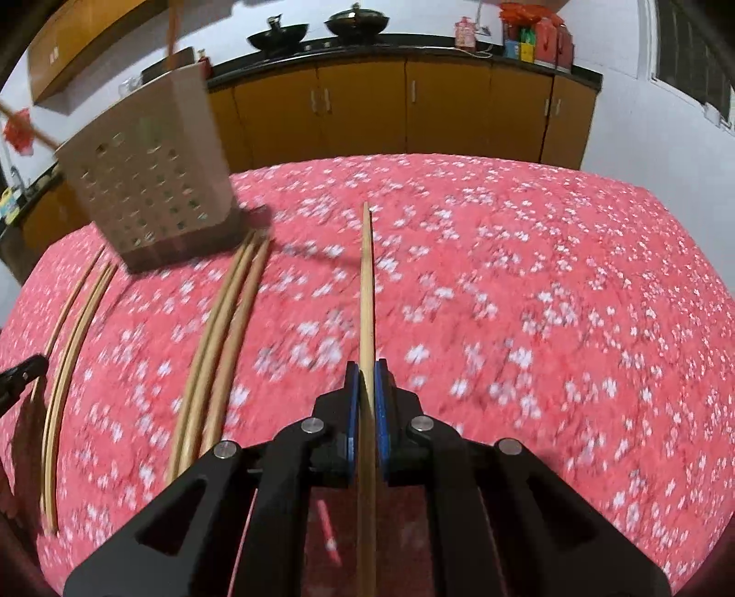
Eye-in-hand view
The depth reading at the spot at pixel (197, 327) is 15.0 cm.
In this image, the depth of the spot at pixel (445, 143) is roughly 117.2 cm.
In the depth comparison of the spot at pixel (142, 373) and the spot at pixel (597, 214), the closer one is the spot at pixel (142, 373).
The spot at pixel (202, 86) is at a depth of 12.8 cm.
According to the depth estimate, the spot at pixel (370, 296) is 15.3 cm from the camera.
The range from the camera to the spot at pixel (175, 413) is 11.5 cm.
